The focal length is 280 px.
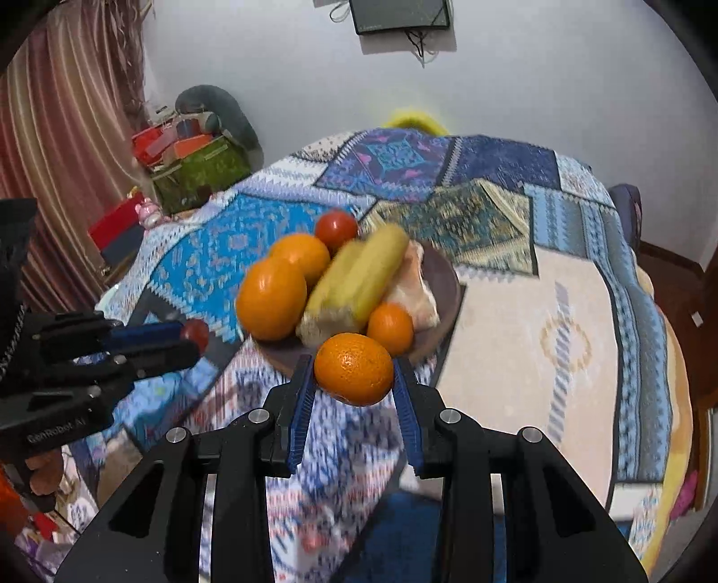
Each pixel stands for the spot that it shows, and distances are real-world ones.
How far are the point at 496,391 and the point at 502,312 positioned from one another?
7.6 centimetres

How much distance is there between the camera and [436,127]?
103.0cm

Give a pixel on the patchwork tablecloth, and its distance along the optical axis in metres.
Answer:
(561, 314), 0.199 metres

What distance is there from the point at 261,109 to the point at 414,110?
0.81m

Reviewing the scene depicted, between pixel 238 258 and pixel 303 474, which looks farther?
pixel 238 258

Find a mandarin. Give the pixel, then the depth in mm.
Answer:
[353,369], 102 mm

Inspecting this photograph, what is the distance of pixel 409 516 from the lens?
12.7 centimetres

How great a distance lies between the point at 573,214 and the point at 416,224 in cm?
24.4

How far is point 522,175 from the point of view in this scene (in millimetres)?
352

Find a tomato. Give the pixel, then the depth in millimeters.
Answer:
[336,227], 278 millimeters

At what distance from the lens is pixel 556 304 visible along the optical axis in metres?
0.21

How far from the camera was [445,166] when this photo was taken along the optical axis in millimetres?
434

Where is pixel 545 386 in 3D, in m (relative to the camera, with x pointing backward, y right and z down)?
(-0.164, 0.147, 0.068)

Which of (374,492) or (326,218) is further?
(326,218)

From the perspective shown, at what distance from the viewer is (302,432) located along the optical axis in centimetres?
8.2

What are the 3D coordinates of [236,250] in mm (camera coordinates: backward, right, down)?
(-343, -152, -62)

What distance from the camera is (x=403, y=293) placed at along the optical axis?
0.22 m

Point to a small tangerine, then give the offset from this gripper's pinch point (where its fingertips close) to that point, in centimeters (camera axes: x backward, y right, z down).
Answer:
[390, 328], offset (-5.4, 2.5, -1.6)

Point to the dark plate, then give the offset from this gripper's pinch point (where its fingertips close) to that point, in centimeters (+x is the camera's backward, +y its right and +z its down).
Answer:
(448, 278), offset (-10.4, 8.5, -5.3)

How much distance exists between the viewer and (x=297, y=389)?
3.64 inches

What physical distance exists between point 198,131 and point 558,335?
1670mm

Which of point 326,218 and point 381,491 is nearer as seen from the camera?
point 381,491
